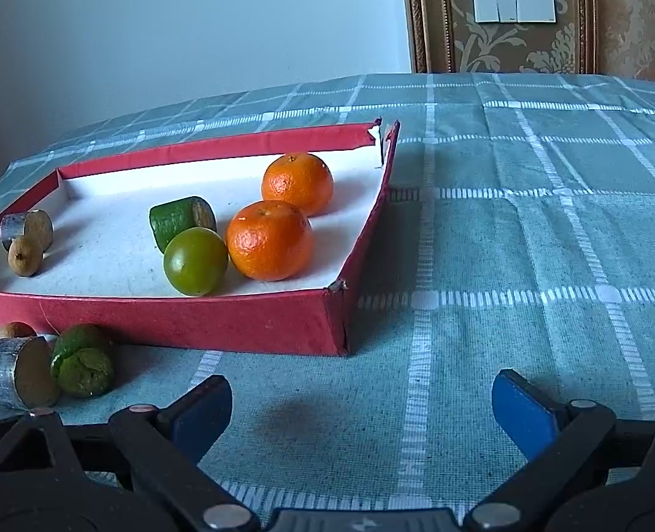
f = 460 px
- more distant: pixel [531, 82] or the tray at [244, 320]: pixel [531, 82]
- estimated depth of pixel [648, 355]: 15.2 centimeters
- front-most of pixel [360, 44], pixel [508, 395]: pixel [508, 395]
